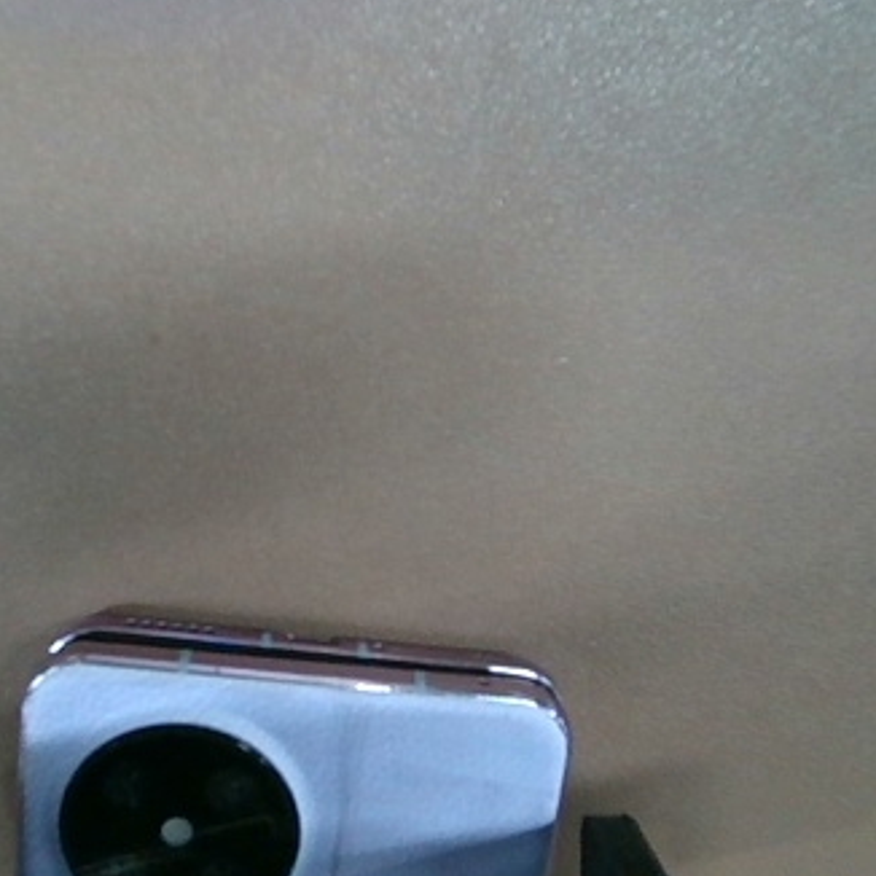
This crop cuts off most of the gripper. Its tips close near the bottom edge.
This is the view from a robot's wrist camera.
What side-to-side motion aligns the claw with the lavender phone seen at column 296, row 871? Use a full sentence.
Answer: The left/right gap between the gripper fingers and the lavender phone seen at column 296, row 871 measures 0.4cm to the right.
